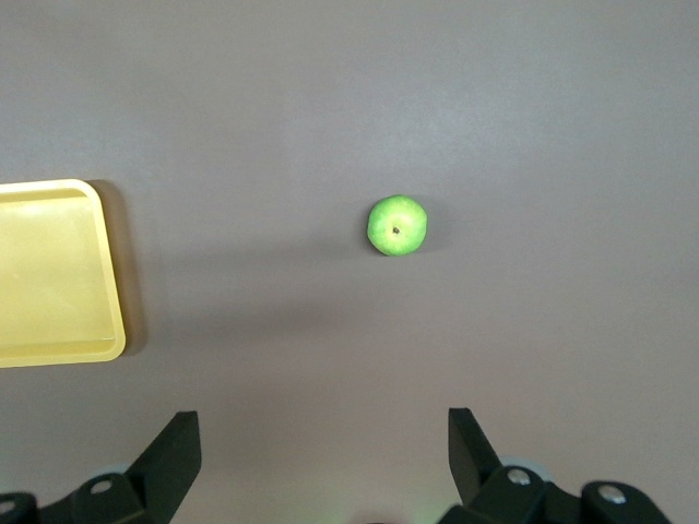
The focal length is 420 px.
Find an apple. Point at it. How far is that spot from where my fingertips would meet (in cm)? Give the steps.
Where the fingertips would meet: pixel (324, 417), depth ≈ 16.4 cm
Apple: pixel (397, 229), depth ≈ 53.2 cm
Ahead = object depth - fingertip depth = 53.2 - 16.4 = 36.8 cm
Right of the fingertips ≈ 6.7 cm
Down from the fingertips ≈ -10.2 cm
Straight-line distance = sqrt(ahead^2 + right^2 + down^2) = sqrt(36.8^2 + 6.7^2 + (-10.2)^2) = 38.8 cm
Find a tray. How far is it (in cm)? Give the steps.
Position in the image: (59, 299)
Edges: (52, 181), (63, 362)
Span in pixels = sqrt((63 - 52)^2 + (362 - 181)^2) = 181 px
Real span ≈ 26.0 cm
Depth = focal length * real span / span in pixels = 420 * 26.0 / 181 = 60.3 cm
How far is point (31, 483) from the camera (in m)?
0.693
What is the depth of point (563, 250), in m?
0.586
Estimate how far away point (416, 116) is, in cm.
55.9
